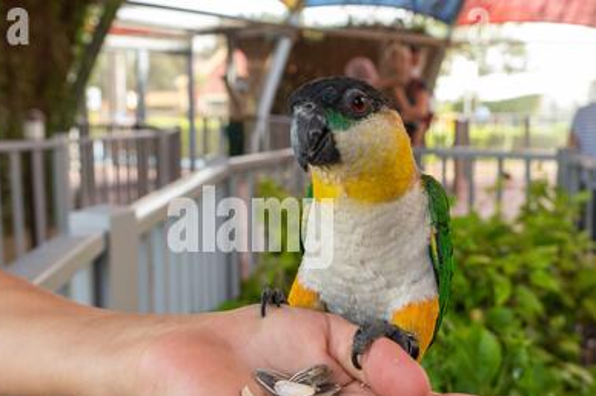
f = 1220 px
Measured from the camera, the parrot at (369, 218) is 526 millimetres away.
